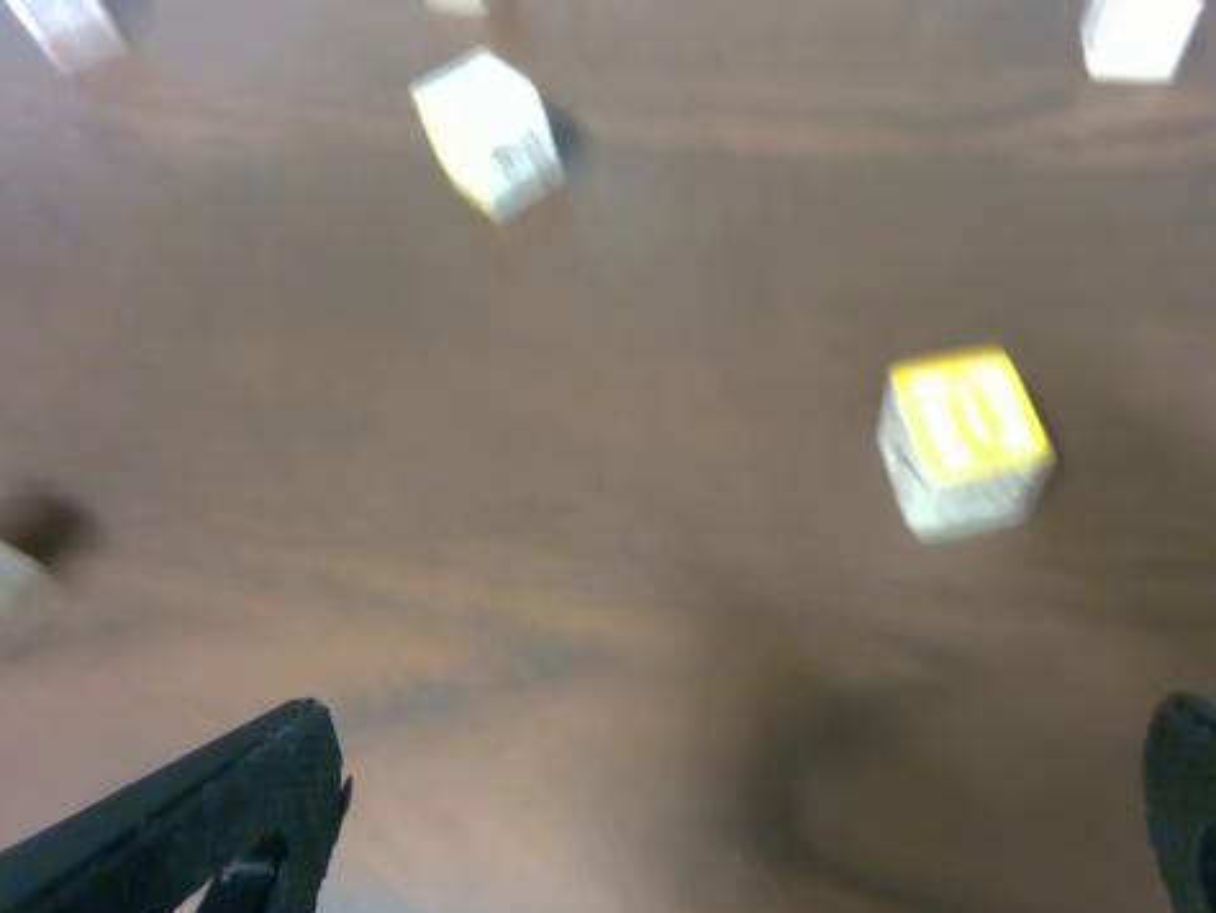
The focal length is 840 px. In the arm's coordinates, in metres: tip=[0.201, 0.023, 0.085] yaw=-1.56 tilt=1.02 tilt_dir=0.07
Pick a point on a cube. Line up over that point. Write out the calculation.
Cube: pixel (1127, 47)
Going straight down, the gripper lands at: (770, 875)
Offset right in the picture: about 0.134 m
Offset up in the picture: about 0.263 m
Picture right, in the arm's axes = (cos(yaw), sin(yaw)) = (cos(-1.56), sin(-1.56)) = (0.011, -1.000)
Picture up, in the arm's axes = (-sin(yaw), cos(yaw)) = (1.000, 0.011)
Move = offset right * picture right + offset up * picture up = 0.134 * (0.011, -1.000) + 0.263 * (1.000, 0.011) = (0.264, -0.131) m
Target = tip + move = (0.201, 0.023) + (0.264, -0.131) = (0.465, -0.108) m
Length of the move = sqrt(0.264^2 + (-0.131)^2) = 0.295 m
Lined up to begin with (within 0.02 m)? 0.295 >= 0.02, so no
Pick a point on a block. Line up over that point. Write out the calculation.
Block: pixel (475, 98)
Going straight down, the gripper lands at: (770, 875)
Offset right in the picture: about -0.088 m
Offset up in the picture: about 0.219 m
Picture right, in the arm's axes = (cos(yaw), sin(yaw)) = (cos(-1.56), sin(-1.56)) = (0.011, -1.000)
Picture up, in the arm's axes = (-sin(yaw), cos(yaw)) = (1.000, 0.011)
Move = offset right * picture right + offset up * picture up = -0.088 * (0.011, -1.000) + 0.219 * (1.000, 0.011) = (0.218, 0.090) m
Target = tip + move = (0.201, 0.023) + (0.218, 0.090) = (0.419, 0.113) m
Length of the move = sqrt(0.218^2 + 0.090^2) = 0.236 m
Lined up to begin with (within 0.02 m)? 0.236 >= 0.02, so no
